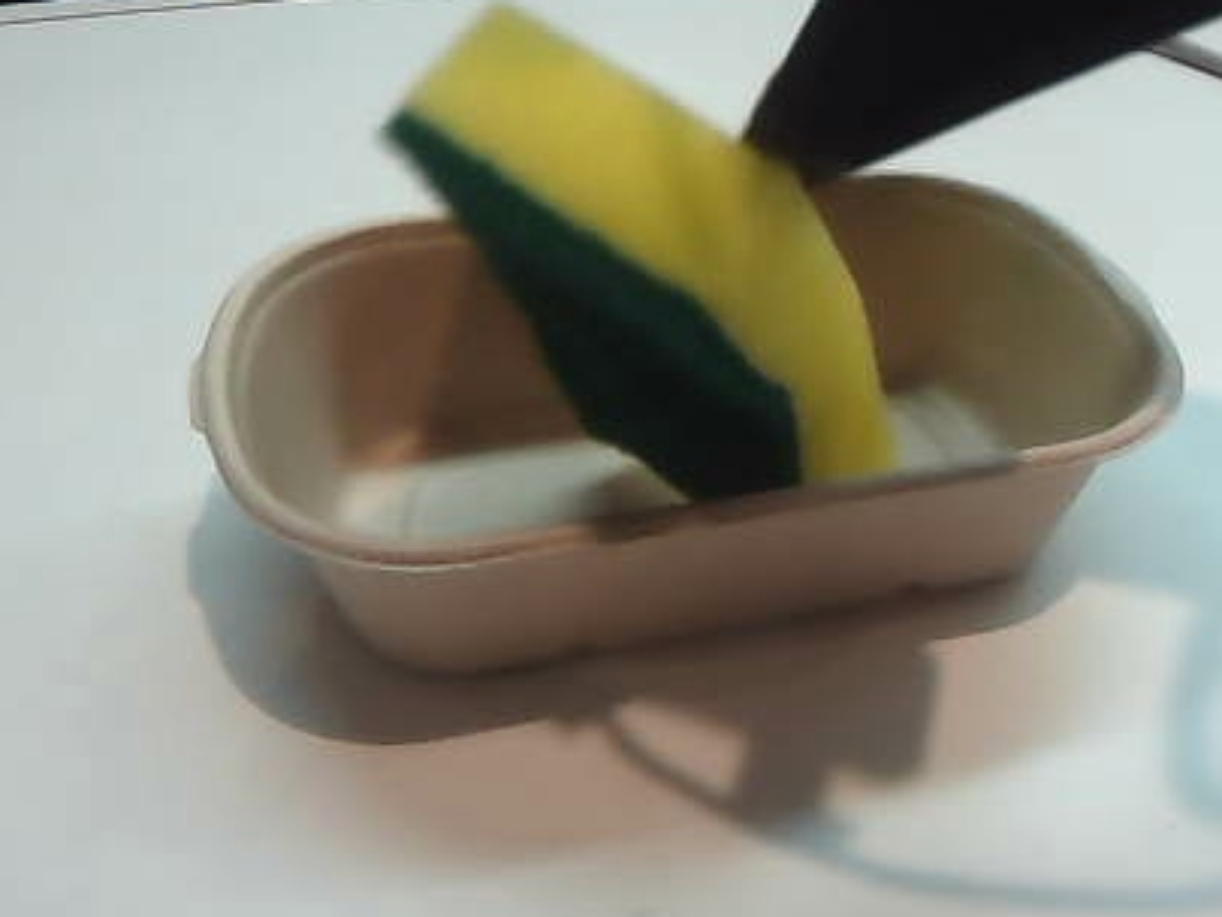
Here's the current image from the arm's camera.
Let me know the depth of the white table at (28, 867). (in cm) 22.8 centimeters.
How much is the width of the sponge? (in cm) 5.2 centimeters.
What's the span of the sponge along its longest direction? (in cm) 9.5 centimeters.
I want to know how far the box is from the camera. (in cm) 24.5 centimeters.
